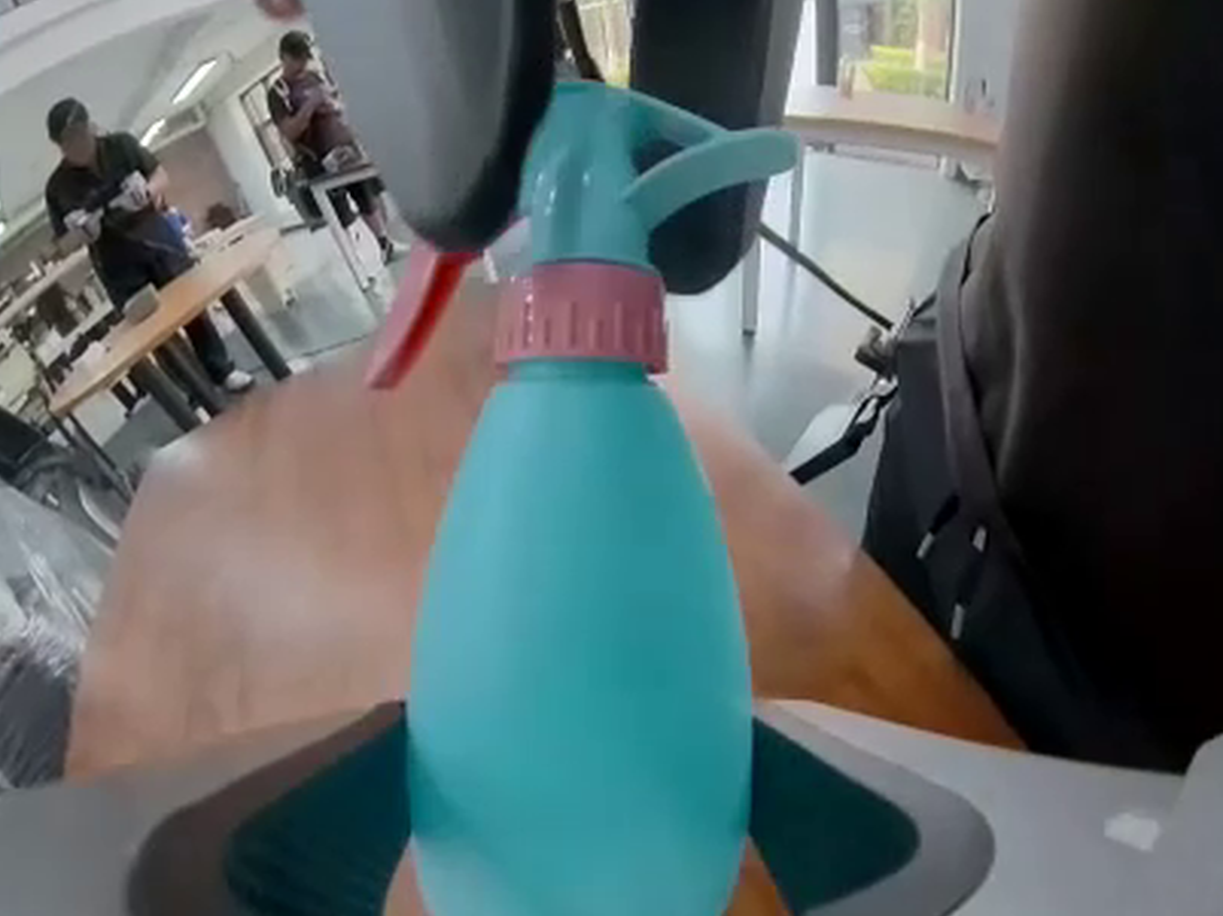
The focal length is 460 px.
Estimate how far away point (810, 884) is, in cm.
7.2
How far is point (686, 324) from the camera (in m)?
1.805
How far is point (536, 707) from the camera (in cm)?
7.8
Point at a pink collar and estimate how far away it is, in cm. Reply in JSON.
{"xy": [582, 318], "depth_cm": 8.5}
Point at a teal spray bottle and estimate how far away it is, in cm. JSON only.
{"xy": [582, 634], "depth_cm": 8.0}
